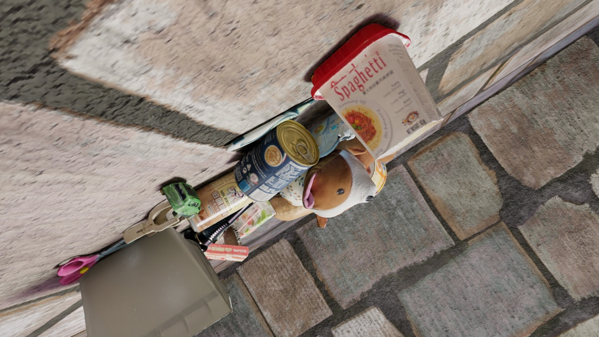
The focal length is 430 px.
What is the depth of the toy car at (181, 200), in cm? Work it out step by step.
Edge pixels: (173, 183), (192, 217)
Physical size across the view ≈ 5.2 cm
Apparent size = √((192 - 173)² + (217 - 183)²) = 39 px
Distance from the camera = focal length × physical size / apparent size = 430 × 5.2 / 39 = 57.3 cm
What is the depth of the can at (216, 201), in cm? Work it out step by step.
Edge pixels: (188, 221), (241, 190)
Physical size across the view ≈ 9.5 cm
Apparent size = √((241 - 188)² + (221 - 190)²) = 61 px
Distance from the camera = focal length × physical size / apparent size = 430 × 9.5 / 61 = 67.0 cm
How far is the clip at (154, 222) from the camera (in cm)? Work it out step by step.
Edge pixels: (124, 241), (185, 217)
Physical size across the view ≈ 9.6 cm
Apparent size = √((185 - 124)² + (241 - 217)²) = 66 px
Distance from the camera = focal length × physical size / apparent size = 430 × 9.6 / 66 = 62.5 cm
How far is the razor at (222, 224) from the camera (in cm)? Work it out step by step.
Edge pixels: (183, 231), (252, 204)
Physical size across the view ≈ 15.5 cm
Apparent size = √((252 - 183)² + (231 - 204)²) = 74 px
Distance from the camera = focal length × physical size / apparent size = 430 × 15.5 / 74 = 90.1 cm
